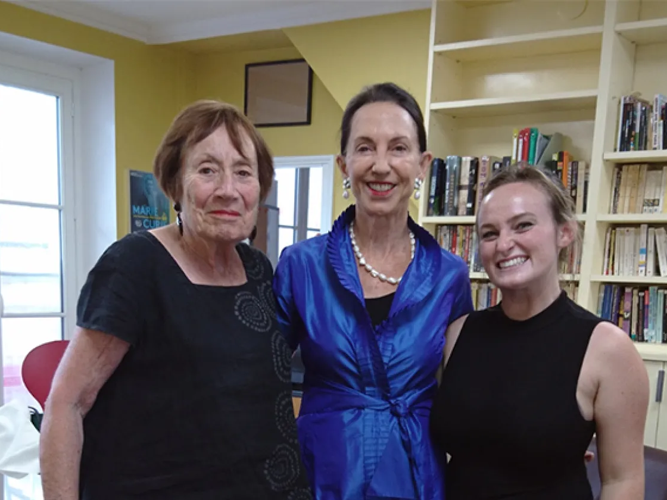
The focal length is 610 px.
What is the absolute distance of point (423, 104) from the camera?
339 cm

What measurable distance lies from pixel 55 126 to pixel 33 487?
296cm

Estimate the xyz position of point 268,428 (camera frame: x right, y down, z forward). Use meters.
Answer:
(-0.12, 0.34, 1.16)

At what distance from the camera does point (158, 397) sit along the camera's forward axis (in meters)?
1.07

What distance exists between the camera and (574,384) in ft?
3.82

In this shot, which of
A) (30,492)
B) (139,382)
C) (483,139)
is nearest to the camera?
(139,382)

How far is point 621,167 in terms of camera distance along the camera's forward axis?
112 inches

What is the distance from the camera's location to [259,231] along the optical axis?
14.3ft

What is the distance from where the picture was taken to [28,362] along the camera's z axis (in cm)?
255

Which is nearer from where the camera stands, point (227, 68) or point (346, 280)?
point (346, 280)

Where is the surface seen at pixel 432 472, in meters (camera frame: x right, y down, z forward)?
(0.21, 0.47, 1.28)

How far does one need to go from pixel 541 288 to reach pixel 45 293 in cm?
373

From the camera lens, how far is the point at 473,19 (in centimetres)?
335

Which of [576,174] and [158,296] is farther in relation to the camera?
[576,174]

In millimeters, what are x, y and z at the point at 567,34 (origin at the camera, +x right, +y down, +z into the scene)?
(1099, -1012, 2840)

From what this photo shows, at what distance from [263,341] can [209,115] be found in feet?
1.52

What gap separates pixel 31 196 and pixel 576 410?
3863mm

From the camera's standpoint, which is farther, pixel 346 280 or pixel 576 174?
pixel 576 174

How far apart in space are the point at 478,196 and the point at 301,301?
1.93m

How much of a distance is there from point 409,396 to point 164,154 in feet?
2.35

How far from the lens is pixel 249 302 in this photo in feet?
4.08

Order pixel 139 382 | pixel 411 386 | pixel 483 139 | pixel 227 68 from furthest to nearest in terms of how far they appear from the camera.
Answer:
pixel 227 68, pixel 483 139, pixel 411 386, pixel 139 382

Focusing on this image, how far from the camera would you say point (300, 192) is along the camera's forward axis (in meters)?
4.39
